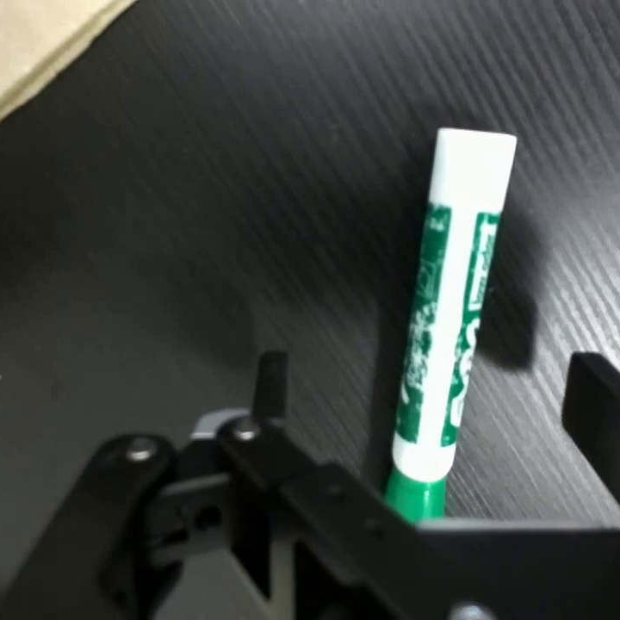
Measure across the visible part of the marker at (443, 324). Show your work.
True size ≈ 1.6 cm
Edges: (412, 319), (476, 331)
Size in pixels = √((476 - 412)² + (331 - 319)²) = 65 px
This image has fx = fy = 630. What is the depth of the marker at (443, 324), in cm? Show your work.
Distance = focal length · true size / size in pixels = 630 · 1.6 / 65 = 15.5 cm
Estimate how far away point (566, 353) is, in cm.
17.6
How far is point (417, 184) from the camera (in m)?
0.161
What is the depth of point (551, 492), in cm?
19.0
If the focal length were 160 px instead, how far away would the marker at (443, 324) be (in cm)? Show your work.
Distance = focal length · true size / size in pixels = 160 · 1.6 / 65 = 3.9 cm
